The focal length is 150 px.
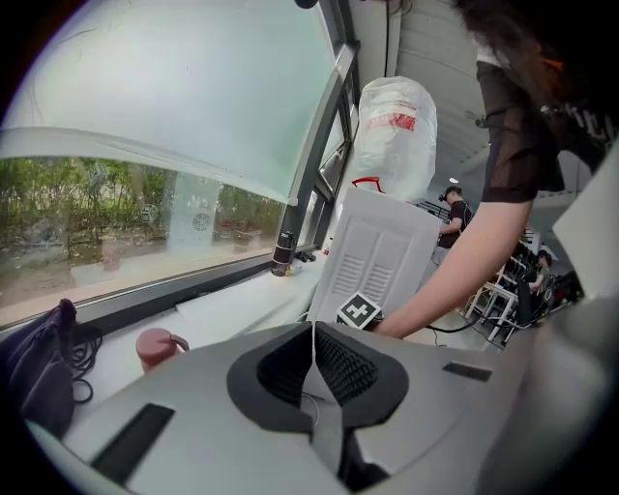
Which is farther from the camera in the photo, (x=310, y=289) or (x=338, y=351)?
(x=310, y=289)

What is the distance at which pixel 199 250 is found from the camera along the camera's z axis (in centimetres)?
52.9

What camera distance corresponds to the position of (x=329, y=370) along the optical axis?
0.079 m

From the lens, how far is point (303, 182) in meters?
0.900

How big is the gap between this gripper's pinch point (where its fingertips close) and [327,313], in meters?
0.338

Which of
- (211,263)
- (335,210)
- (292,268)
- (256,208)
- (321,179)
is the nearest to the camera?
(211,263)

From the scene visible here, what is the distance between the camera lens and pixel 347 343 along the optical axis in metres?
0.072

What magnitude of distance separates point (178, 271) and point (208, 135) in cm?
46.7

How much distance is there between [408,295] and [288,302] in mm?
431

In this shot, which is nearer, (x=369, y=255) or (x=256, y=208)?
(x=369, y=255)

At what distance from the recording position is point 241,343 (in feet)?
0.218

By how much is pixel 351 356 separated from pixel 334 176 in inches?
75.70

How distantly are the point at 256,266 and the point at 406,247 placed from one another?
65.3 centimetres

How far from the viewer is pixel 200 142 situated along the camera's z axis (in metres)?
0.321

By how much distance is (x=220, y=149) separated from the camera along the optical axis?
1.291 feet

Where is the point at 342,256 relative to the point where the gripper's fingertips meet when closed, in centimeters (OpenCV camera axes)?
(7.4, -3.3, 27.2)

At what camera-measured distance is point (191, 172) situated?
1.089 feet

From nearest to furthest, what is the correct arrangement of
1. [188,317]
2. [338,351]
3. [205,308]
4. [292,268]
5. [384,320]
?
[338,351], [384,320], [188,317], [205,308], [292,268]

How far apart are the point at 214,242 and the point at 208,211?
14.6 cm

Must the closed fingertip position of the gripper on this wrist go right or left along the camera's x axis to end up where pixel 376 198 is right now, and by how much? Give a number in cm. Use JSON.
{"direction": "right", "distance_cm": 15.5}

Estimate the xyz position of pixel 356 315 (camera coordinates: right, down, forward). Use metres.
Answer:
(0.085, 0.127, 0.259)

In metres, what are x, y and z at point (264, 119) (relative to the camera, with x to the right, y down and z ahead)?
(-0.205, -0.564, 0.495)

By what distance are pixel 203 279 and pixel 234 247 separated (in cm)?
31.6

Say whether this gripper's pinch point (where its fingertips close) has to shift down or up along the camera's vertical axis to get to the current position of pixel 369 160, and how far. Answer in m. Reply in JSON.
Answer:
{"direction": "up", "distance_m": 0.321}

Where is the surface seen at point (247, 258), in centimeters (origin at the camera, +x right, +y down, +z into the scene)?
(-34.7, 5.1, 74.7)

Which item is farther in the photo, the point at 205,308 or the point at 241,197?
the point at 241,197

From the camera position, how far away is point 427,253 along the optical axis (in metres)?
0.330
